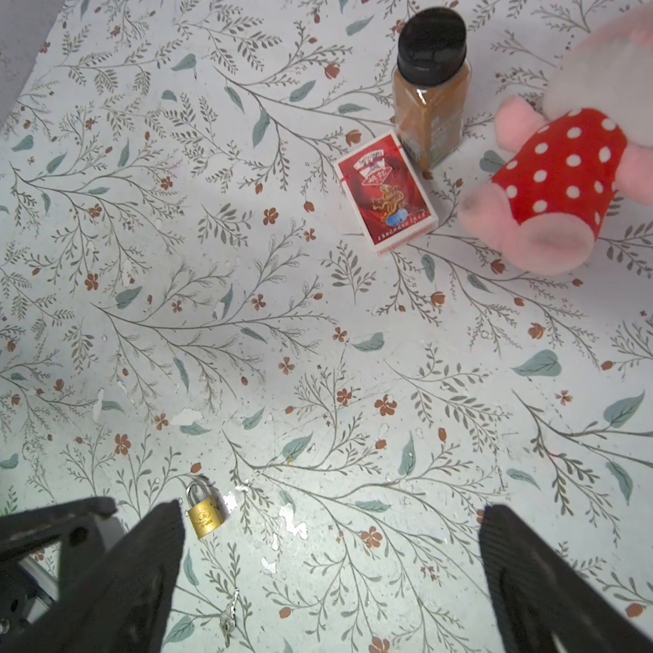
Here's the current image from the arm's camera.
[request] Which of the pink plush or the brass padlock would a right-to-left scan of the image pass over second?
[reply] the brass padlock
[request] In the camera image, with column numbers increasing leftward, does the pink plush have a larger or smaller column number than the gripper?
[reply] smaller
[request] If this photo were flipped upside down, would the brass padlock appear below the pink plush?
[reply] no
